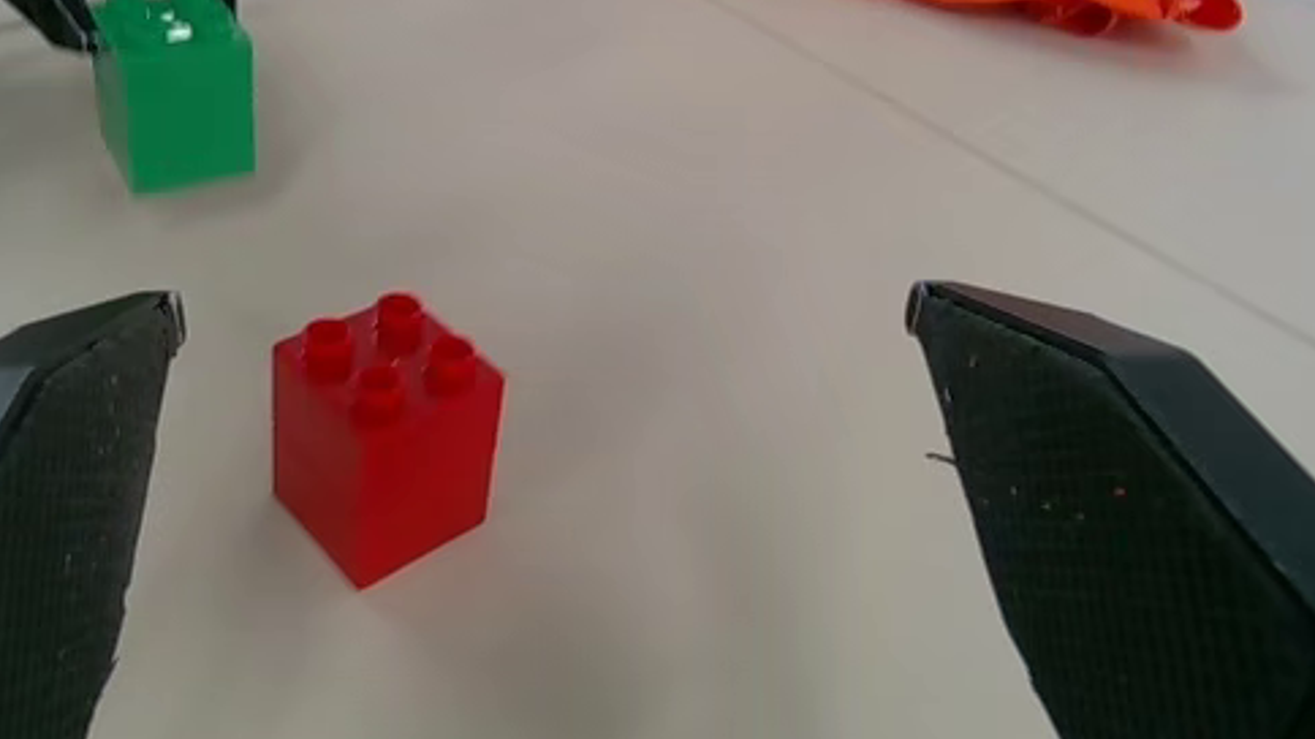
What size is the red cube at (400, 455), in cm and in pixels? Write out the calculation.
Physical span ~ 5.0 cm
Opposite edges: (322, 319), (450, 540)
Span in the image = sqrt((450 - 322)**2 + (540 - 319)**2) = 255 px
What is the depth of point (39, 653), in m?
0.070
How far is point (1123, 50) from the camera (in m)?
0.507
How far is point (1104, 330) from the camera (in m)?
0.081
